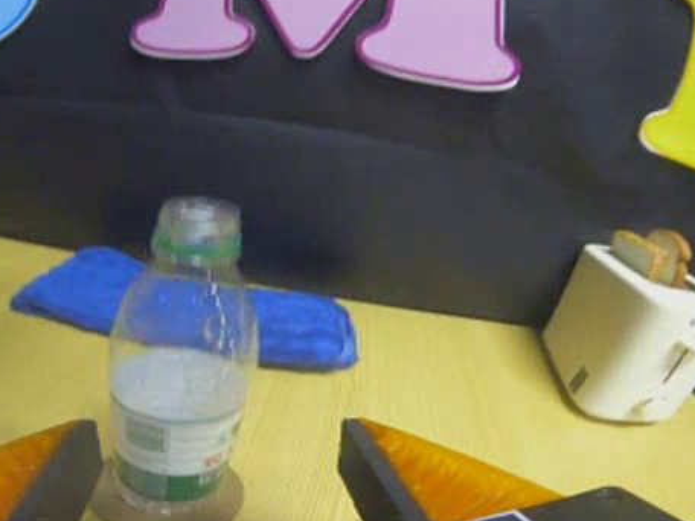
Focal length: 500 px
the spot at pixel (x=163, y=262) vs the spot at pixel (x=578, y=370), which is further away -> the spot at pixel (x=578, y=370)
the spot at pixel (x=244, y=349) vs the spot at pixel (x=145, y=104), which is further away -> the spot at pixel (x=145, y=104)
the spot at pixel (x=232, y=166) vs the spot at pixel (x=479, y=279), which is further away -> the spot at pixel (x=479, y=279)
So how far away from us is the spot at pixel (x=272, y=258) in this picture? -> 59.6 cm
